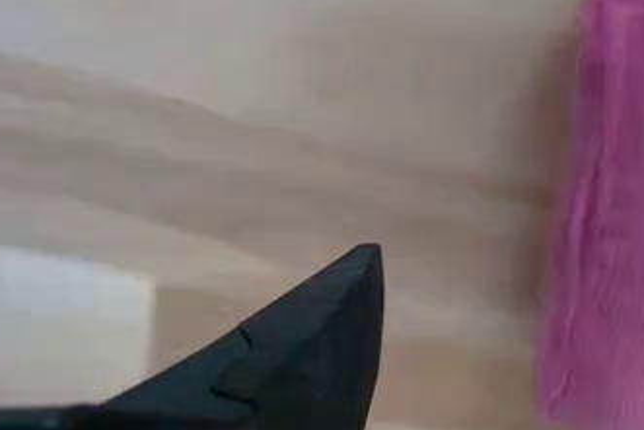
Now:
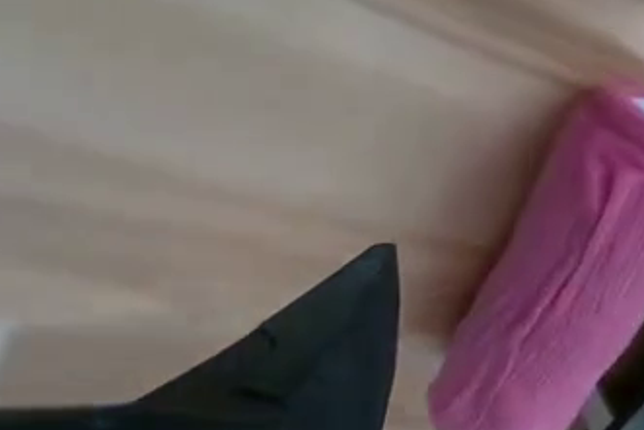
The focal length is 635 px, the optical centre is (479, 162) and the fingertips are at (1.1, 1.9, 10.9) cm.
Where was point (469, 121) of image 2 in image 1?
[504, 37]
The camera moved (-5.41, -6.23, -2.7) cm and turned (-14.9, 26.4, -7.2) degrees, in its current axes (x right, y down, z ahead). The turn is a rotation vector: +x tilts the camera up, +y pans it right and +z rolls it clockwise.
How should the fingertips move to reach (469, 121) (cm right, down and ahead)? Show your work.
Same point in image 1: (504, 37)
Lens distortion: small
Corrected for the turn = (504, 37) rotated by (14.9, -26.4, 7.2) degrees = (212, -188)
Parallax in y = -188 - 121 = -309 px
Pixels from centre = -188 - 162 = -350 px
Depth = (focal length · move down - pixels from centre · move ahead) / parallax = (635 · (-6.23) - (-350) · (-2.7)) / (-309) = (-3956.05 - 945) / (-309) = -4901.05 / (-309) = 15.9 cm
Right of the camera = (x - centre x) · depth / focal length = (469 - 479) · 15.9 / 635 = -0.3 cm
Down from the camera = (y - centre y) · depth / focal length = (121 - 162) · 15.9 / 635 = -1.0 cm
Offset = (right, down, depth) - fingertips = (-0.3, -1.0, 15.9) - (1.1, 1.9, 10.9) = (-1.4, -2.9, 5.0) cm
Between the fingers? no
